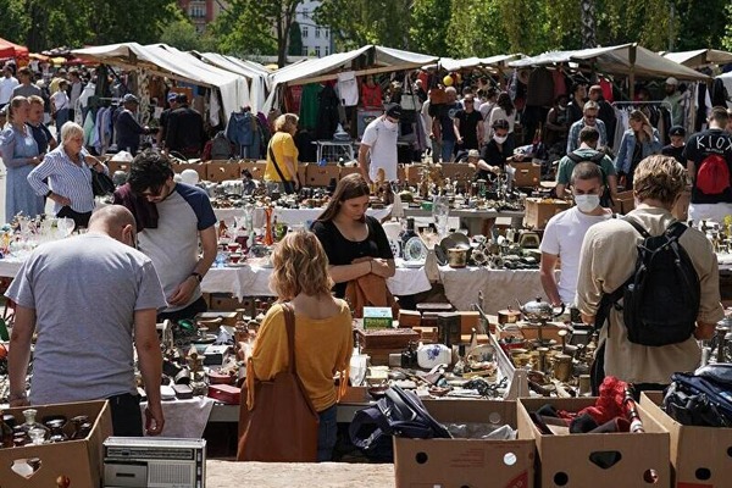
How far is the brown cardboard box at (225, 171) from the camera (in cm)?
1450.0
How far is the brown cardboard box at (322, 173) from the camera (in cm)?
1403.1
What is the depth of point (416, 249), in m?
9.125
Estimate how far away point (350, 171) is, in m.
13.945
